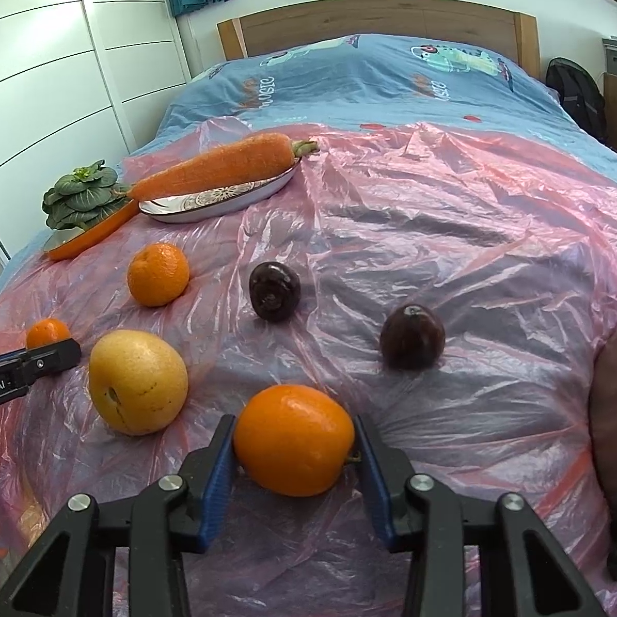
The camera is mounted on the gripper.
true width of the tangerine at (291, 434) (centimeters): 3.8
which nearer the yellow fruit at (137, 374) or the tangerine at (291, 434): tangerine
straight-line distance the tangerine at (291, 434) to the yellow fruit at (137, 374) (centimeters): 7.1
